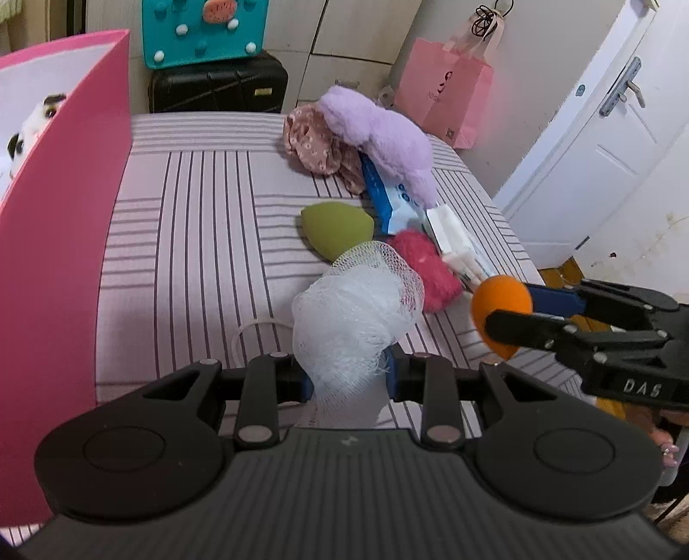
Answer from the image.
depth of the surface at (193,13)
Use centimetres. About 48.0 centimetres.
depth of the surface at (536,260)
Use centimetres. About 132.3 centimetres.
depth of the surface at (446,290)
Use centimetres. About 21.0 centimetres.
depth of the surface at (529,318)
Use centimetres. About 14.5 centimetres.
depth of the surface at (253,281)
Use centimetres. About 19.8 centimetres.
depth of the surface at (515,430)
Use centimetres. About 5.4 centimetres.
